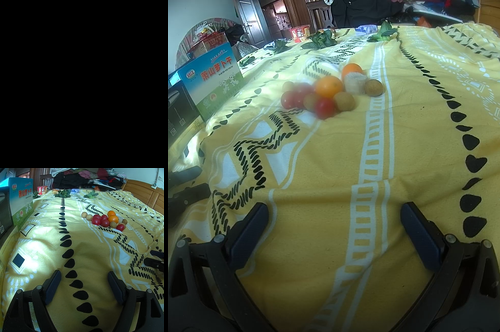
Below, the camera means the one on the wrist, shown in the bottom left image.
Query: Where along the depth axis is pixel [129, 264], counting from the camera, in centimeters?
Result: 12.2 cm
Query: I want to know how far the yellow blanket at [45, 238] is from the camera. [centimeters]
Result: 13.6 cm
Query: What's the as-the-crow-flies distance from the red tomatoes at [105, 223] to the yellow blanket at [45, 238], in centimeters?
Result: 17.8 cm
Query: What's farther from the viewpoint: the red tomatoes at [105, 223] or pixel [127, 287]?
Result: the red tomatoes at [105, 223]
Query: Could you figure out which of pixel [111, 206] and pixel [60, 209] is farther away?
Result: pixel [111, 206]
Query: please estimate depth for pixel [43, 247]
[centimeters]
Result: 11.2 cm
